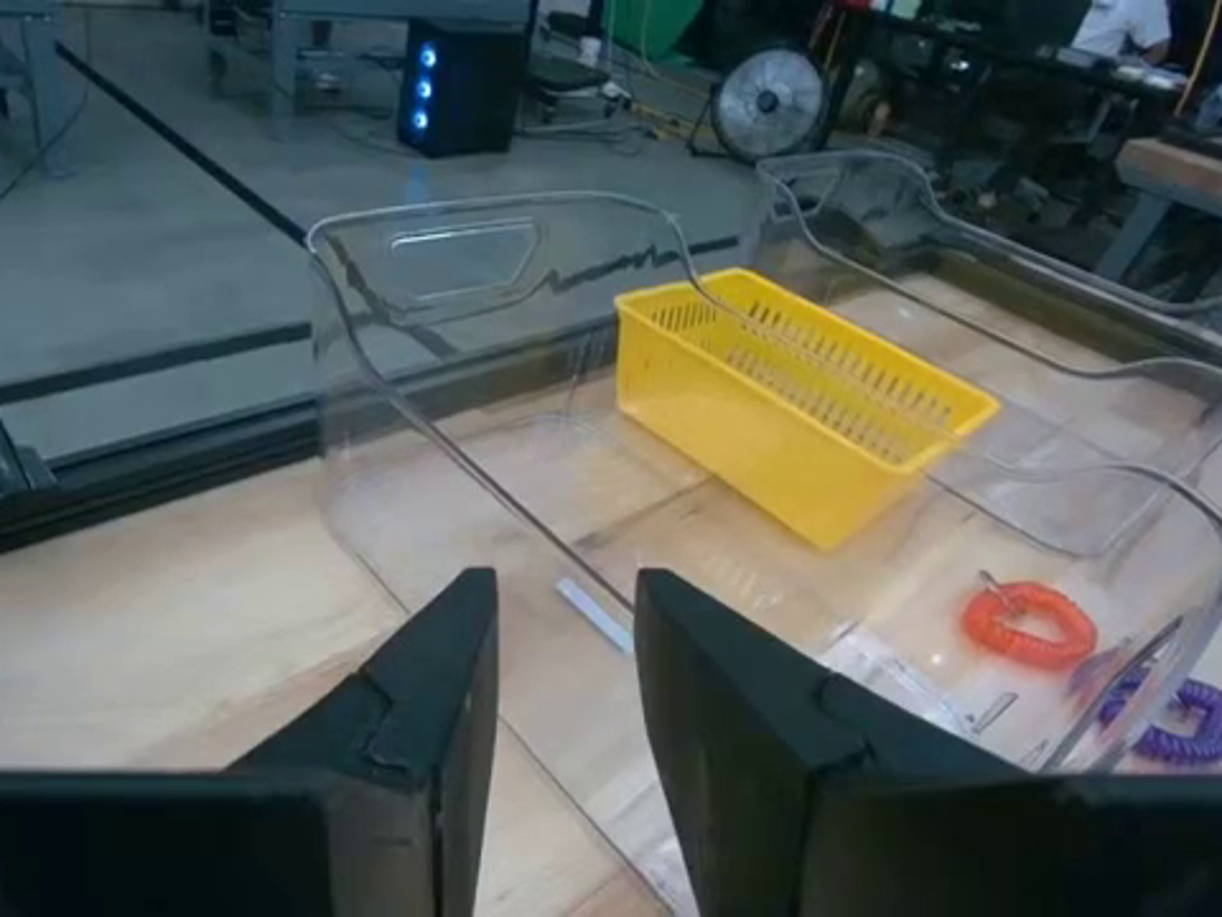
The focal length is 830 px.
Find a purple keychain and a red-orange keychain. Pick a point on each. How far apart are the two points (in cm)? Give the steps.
Purple keychain: pixel (1179, 750), depth ≈ 29.2 cm
Red-orange keychain: pixel (1014, 599), depth ≈ 34.6 cm
Difference across the image ≈ 5.2 cm
Depth difference = 34.6 - 29.2 = 5.4 cm
Straight-line distance = sqrt(difference across the image^2 + depth difference^2) = sqrt(5.2^2 + 5.4^2) = 7.5 cm
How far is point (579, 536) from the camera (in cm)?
33.5
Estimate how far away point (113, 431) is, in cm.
164.3
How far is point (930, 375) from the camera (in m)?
0.394
